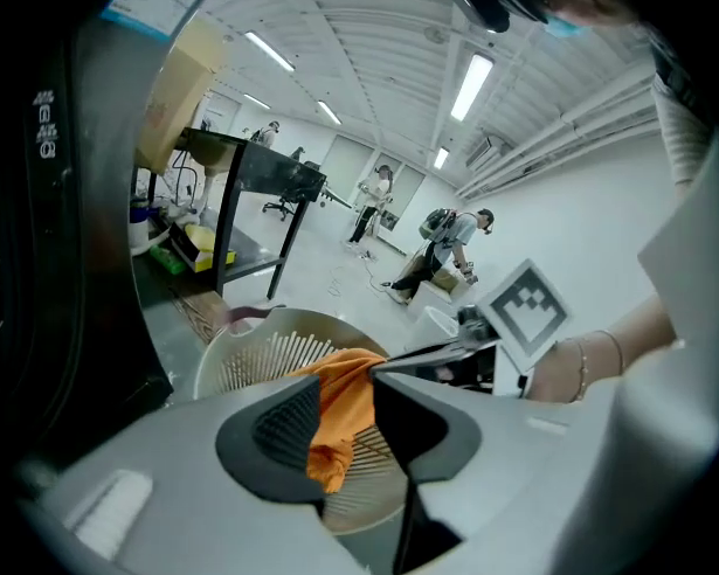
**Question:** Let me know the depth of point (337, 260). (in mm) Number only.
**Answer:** 2422

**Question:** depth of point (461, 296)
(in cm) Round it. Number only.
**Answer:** 201

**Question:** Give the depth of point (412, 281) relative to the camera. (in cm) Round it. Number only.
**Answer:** 225

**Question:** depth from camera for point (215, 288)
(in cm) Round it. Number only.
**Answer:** 59

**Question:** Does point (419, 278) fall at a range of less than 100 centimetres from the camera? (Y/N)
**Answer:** N.

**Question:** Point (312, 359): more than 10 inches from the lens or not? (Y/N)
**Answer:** Y.

